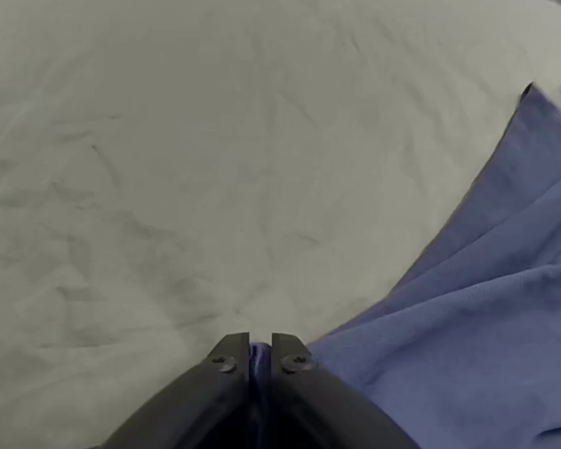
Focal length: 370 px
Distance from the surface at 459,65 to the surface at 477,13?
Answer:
21 centimeters.
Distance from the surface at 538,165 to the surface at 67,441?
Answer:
35 centimeters.
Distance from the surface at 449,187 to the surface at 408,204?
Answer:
4 centimeters.
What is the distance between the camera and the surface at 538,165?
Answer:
26 centimeters.
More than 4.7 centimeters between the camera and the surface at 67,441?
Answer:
Yes.
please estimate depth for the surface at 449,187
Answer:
22 centimeters.
